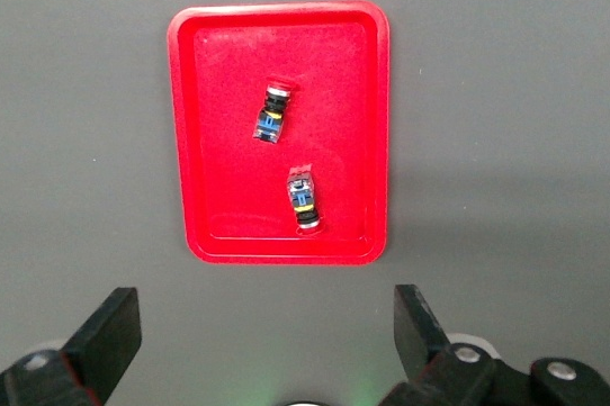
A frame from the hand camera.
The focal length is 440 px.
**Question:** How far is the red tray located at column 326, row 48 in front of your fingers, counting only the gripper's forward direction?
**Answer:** ~0.391 meters

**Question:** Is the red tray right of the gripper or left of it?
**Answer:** Right

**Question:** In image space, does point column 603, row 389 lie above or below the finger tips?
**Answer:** Below

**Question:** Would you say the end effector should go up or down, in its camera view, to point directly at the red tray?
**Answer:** Up

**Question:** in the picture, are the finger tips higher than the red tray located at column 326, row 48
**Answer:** No

